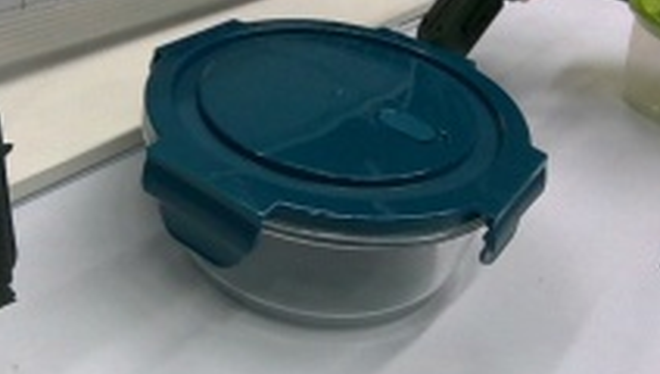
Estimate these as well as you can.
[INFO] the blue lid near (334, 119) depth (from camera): 25.5 centimeters.
